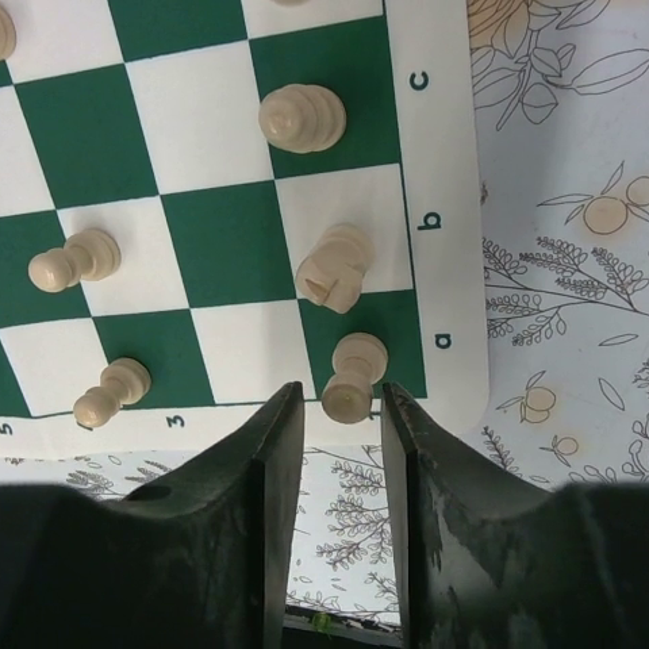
### Sideways, where's the board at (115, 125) compared to the fingertips?
A. 6.6 cm right B. 6.6 cm left
B

### I'd like the distance from the camera to the board.
A. 29.7 cm B. 15.6 cm C. 56.6 cm
B

